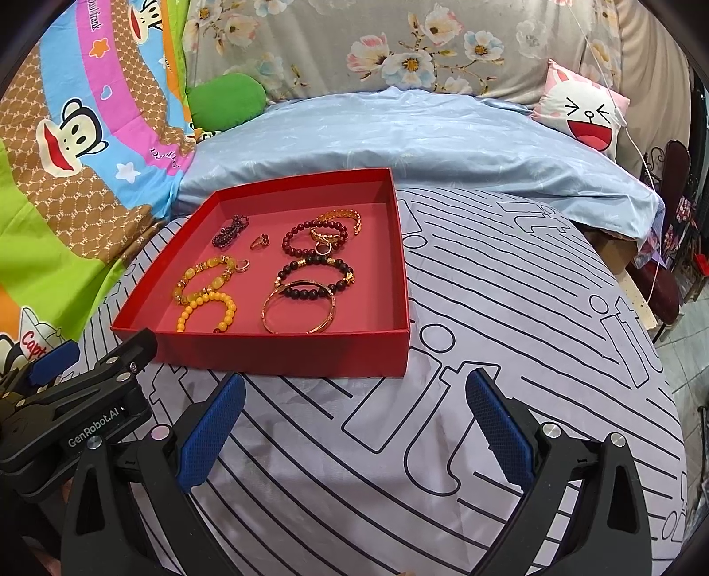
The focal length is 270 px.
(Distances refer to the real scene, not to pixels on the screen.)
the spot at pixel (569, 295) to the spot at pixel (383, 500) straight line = 23.1 cm
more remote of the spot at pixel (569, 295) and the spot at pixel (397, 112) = the spot at pixel (397, 112)
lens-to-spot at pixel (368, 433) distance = 15.0 cm
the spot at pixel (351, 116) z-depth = 62.6 cm
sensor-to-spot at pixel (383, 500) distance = 12.1 cm
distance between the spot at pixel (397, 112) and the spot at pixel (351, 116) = 13.1 cm
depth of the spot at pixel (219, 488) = 12.7 cm
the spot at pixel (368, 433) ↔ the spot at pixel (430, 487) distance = 5.1 cm
